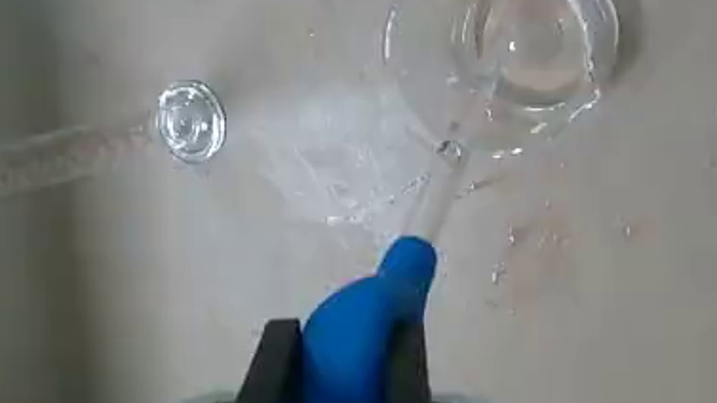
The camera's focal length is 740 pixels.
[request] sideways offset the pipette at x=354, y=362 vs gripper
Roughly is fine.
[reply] Right: 2 millimeters
